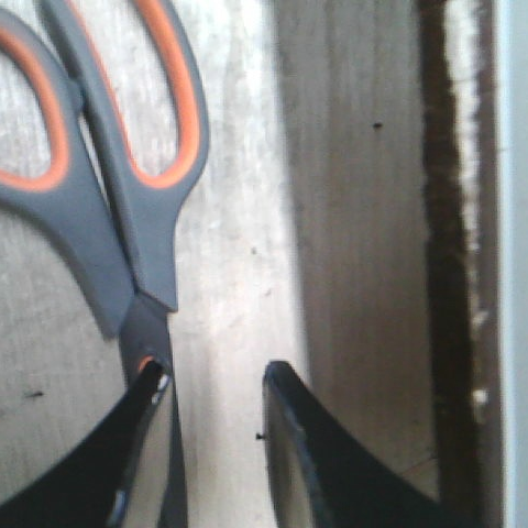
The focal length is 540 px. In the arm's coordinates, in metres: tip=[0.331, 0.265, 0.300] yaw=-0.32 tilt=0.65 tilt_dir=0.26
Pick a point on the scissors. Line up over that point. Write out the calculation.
Scissors: at (112, 239)
Spot straight below the gripper: (134, 356)
Error right in the image ≈ -0.007 m
Error up in the image ≈ 0.036 m
Image right, in the arm's axes = (cos(yaw), sin(yaw)) = (cos(-0.32), sin(-0.32)) = (0.949, -0.315)
Image up, in the arm's axes = (-sin(yaw), cos(yaw)) = (0.315, 0.949)
Move = error right · image right + error up · image up = -0.007 · (0.949, -0.315) + 0.036 · (0.315, 0.949) = (0.005, 0.036) m
Target = tip + move = (0.331, 0.265) + (0.005, 0.036) = (0.336, 0.301) m
Length of the move = √(0.005² + 0.036²) = 0.036 m
Already lined up (within 0.02 m)? 0.036 ≥ 0.02, so no
